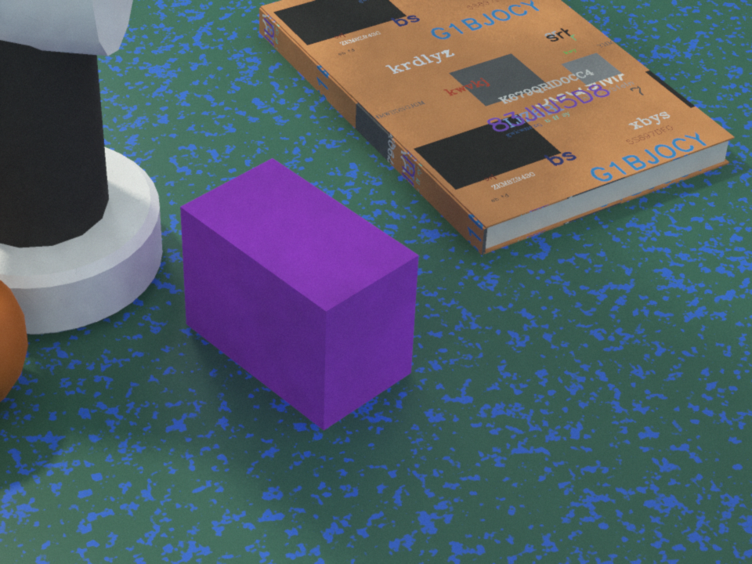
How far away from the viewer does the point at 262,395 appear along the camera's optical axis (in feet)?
2.476

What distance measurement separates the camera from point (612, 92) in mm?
915

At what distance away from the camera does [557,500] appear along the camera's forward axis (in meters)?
0.713

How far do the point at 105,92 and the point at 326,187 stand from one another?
14.5 cm

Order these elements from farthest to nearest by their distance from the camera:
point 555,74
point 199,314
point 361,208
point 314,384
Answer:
point 555,74 > point 361,208 > point 199,314 > point 314,384

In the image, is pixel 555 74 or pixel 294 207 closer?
pixel 294 207

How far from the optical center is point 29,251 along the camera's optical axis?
0.770 m

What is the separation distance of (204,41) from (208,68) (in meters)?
0.028

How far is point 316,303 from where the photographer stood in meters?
0.698

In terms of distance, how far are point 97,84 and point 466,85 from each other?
0.235m

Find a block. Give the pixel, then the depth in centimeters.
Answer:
(299, 291), 70.4 centimeters

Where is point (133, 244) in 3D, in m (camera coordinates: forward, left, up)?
(0.779, 0.110, 0.017)

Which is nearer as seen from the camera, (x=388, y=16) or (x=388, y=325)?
(x=388, y=325)

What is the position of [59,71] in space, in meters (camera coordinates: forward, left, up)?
(0.721, 0.133, 0.089)

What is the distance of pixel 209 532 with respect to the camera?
2.274 feet

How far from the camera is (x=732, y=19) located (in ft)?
3.311

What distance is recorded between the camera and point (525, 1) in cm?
98.3

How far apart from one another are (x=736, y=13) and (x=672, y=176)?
179 millimetres
